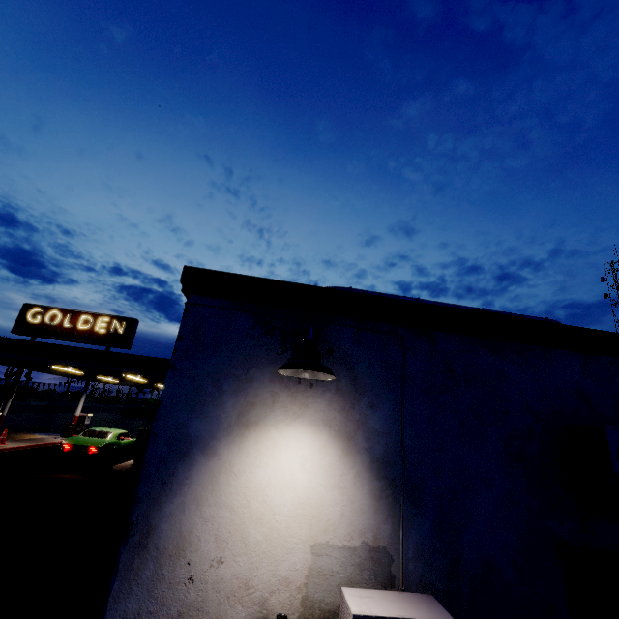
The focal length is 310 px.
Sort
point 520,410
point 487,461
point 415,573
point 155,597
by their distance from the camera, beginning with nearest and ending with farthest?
1. point 155,597
2. point 415,573
3. point 487,461
4. point 520,410

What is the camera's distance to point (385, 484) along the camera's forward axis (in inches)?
106

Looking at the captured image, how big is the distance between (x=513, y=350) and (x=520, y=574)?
1.95 metres

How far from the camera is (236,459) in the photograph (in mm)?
2621

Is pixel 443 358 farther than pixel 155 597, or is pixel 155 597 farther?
pixel 443 358

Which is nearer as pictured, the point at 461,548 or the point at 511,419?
the point at 461,548

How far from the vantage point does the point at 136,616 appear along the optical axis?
2.22 m

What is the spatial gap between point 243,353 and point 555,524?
3205 millimetres

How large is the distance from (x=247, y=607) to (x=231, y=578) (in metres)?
0.22

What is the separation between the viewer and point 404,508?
2658 millimetres

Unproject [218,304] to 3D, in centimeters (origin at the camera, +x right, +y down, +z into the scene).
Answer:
(-90, -5, 304)

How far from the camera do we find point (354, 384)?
9.68 feet

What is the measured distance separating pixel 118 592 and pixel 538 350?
4.30m

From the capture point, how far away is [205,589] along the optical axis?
2316 millimetres

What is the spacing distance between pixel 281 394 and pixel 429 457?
1.47 metres

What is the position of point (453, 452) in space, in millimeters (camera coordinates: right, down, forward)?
(1327, 1318, 2859)

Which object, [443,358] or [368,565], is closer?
[368,565]

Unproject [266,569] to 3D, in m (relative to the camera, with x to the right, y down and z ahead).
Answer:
(-0.33, 2.02, 2.40)

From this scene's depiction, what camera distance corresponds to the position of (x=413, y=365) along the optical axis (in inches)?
122

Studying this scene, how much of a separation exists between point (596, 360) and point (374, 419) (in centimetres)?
260

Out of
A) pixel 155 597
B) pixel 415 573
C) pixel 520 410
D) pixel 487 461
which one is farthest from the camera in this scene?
pixel 520 410

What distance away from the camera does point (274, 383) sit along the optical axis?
2.86m

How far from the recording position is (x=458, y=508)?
107 inches
